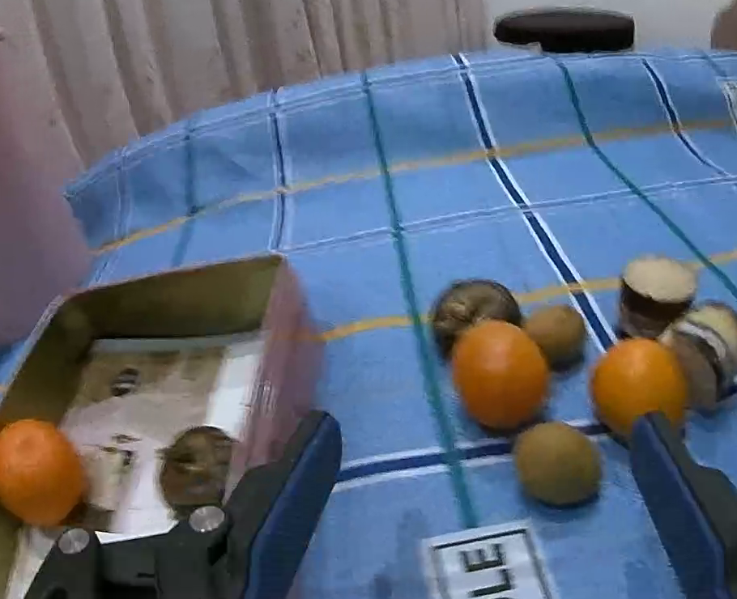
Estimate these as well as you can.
Q1. Where along the depth axis is the spot at pixel (117, 237), counting from the camera? Reply in plain English.
A1. The photo places the spot at pixel (117, 237) at a depth of 38.6 cm.

Q2. Depth of the spot at pixel (106, 171) from the viewer? Reply in plain English.
A2. The estimated depth of the spot at pixel (106, 171) from the camera is 40.8 cm.

Q3. Tell me whether the spot at pixel (271, 369) is closer to the camera than the spot at pixel (446, 224). Answer yes or no.
A3. Yes

Q4. Let me know whether the spot at pixel (314, 133) is farther from the camera than 20 cm. Answer yes or no.
A4. Yes

